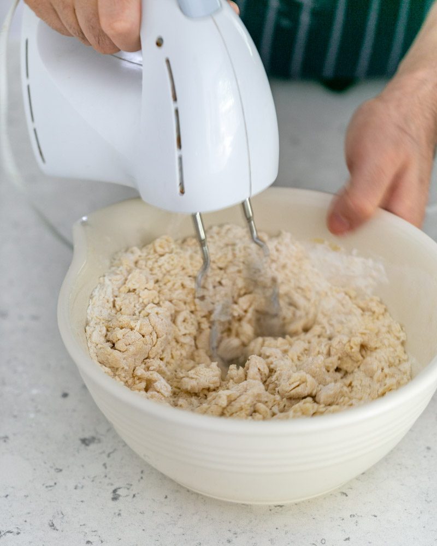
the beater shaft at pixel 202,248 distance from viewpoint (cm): 59.9
